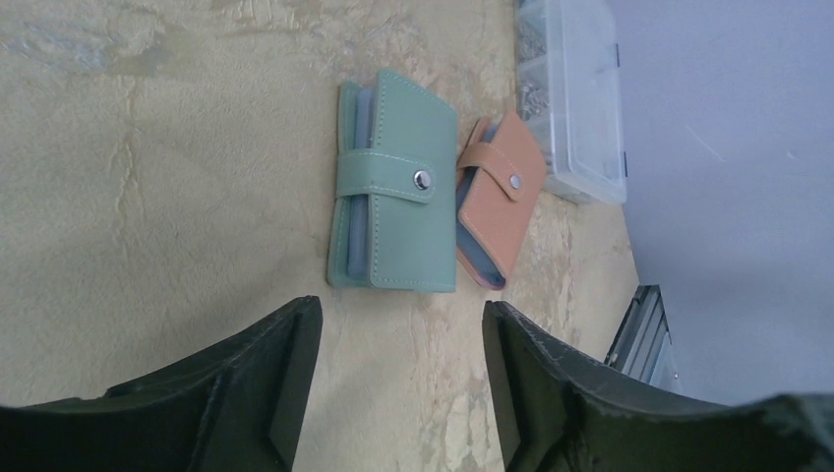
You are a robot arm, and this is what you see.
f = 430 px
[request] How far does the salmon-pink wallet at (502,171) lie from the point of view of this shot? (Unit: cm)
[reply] 26.9 centimeters
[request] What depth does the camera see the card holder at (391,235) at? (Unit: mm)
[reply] 196 millimeters
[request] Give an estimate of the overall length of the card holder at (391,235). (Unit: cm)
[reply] 10.5 centimeters
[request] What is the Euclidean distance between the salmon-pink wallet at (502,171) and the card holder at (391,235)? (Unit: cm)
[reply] 10.5 centimeters
